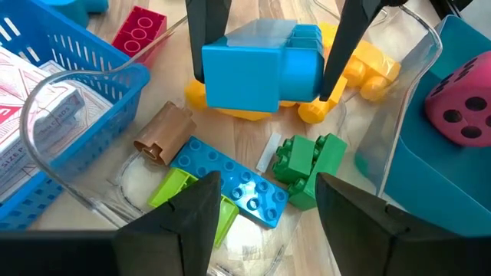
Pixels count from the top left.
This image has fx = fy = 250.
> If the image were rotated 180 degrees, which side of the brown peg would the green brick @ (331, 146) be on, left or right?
left
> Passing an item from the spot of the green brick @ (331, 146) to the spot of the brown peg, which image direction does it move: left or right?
left
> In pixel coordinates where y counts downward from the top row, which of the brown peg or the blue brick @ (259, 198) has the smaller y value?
the brown peg
